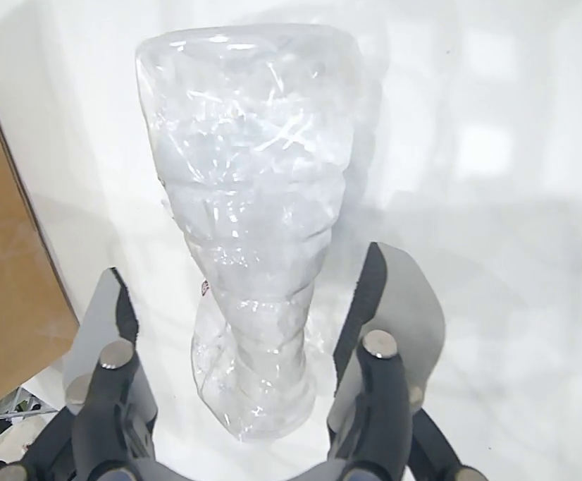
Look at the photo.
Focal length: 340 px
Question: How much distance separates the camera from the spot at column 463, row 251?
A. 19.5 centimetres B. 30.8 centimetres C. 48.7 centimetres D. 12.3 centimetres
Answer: D

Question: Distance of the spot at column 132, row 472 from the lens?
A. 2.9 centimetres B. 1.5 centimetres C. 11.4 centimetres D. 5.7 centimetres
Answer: D

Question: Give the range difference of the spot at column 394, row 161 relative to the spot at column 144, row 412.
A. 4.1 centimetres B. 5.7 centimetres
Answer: A

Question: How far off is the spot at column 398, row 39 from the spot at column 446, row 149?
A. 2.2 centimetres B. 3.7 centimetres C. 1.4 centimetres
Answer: B

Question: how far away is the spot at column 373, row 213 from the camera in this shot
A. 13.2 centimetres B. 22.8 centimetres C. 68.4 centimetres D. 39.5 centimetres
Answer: A

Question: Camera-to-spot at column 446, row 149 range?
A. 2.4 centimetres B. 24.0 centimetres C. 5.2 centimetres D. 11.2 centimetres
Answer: D

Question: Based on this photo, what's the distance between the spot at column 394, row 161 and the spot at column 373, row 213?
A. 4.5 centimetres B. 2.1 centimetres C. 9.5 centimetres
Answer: B

